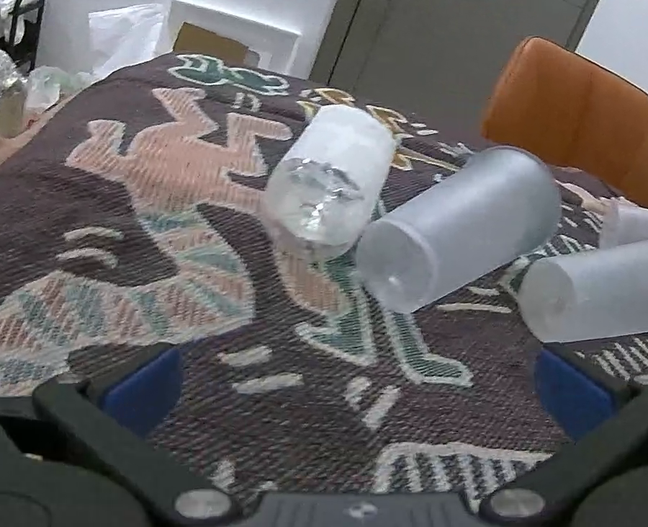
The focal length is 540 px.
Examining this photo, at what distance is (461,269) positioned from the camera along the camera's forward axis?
31.4 cm

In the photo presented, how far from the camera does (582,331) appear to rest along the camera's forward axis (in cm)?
32.8

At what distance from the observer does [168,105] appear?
1.382 ft

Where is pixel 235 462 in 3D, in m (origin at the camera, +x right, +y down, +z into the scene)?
(-0.034, 0.075, 0.191)

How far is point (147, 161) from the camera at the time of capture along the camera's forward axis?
337 millimetres

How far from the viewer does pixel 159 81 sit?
454 millimetres

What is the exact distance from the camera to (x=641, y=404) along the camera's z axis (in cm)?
8.0

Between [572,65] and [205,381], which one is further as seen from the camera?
[572,65]

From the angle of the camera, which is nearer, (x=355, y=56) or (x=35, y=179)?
(x=35, y=179)

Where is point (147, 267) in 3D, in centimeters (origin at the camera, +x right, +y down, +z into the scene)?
(-9.0, 0.3, 26.2)

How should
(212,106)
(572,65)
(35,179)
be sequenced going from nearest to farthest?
(35,179) → (212,106) → (572,65)

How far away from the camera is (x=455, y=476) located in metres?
0.218

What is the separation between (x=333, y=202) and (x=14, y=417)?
0.734 feet

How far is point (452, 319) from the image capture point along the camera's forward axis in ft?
1.034

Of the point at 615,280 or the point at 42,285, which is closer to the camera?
the point at 42,285

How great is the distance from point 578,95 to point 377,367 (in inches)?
33.22

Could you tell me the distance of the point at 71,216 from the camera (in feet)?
0.878

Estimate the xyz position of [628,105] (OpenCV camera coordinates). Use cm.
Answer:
(59.8, -30.3, 89.8)

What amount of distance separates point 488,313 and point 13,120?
1.233 m

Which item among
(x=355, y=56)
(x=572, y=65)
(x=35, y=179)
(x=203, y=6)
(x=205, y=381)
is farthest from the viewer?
(x=355, y=56)

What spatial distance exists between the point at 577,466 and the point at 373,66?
5.923ft

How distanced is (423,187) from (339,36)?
1.393m

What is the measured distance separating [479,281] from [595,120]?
2.412 feet
